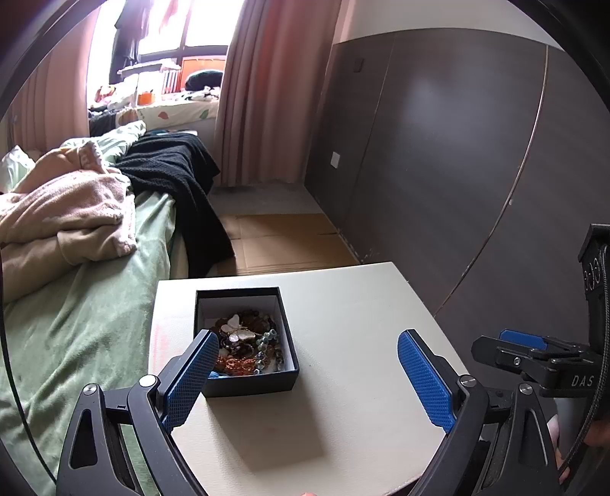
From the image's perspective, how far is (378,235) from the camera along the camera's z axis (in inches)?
39.77

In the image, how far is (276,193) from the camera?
1.611 metres

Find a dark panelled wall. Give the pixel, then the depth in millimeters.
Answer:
(458, 153), 568 millimeters

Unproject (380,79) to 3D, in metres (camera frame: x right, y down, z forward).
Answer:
(0.344, -0.873, 0.805)

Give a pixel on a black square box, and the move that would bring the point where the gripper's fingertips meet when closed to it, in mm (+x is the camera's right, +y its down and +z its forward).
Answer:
(248, 384), offset (-57, 81, 73)

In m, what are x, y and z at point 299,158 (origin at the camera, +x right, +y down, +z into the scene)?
(-0.052, -0.749, 1.531)

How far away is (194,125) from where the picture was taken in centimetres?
120.8

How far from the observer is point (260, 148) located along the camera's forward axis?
141.5 centimetres

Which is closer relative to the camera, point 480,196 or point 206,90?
point 480,196

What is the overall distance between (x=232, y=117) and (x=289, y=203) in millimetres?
687

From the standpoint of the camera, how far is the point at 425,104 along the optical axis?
0.630m

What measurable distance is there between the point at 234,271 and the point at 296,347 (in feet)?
2.471

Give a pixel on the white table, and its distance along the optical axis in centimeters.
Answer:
(343,343), 30.5 centimeters

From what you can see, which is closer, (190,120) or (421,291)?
(421,291)

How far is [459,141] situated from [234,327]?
78.7cm

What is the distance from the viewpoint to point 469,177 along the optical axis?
1.805 ft

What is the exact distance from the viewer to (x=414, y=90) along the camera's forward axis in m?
0.654

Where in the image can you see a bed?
(88, 305)

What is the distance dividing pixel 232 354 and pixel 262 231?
3.410 feet

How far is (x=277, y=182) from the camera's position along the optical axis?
5.535 ft

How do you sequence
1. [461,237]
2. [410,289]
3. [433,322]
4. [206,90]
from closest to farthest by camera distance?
[433,322]
[410,289]
[461,237]
[206,90]
